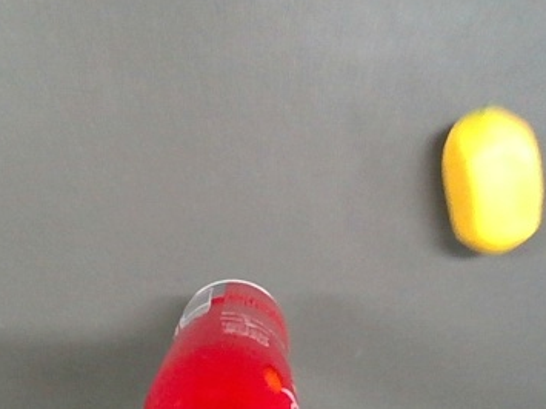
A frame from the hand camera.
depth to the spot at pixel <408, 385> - 39.3 centimeters
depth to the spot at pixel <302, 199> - 37.7 centimeters
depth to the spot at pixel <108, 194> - 36.5 centimeters
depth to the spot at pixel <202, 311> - 23.6 centimeters
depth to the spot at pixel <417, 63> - 37.9 centimeters
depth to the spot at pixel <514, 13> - 38.3 centimeters
